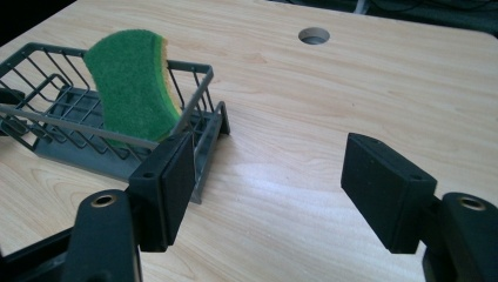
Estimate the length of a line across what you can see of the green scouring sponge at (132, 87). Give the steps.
Actual span ≈ 6.3 cm
Edges: (100, 94), (167, 80)
Span in the image = √((167 - 100)² + (94 - 80)²) = 68 px
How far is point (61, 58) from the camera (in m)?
0.440
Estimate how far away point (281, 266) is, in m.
0.224
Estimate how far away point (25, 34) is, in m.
0.501
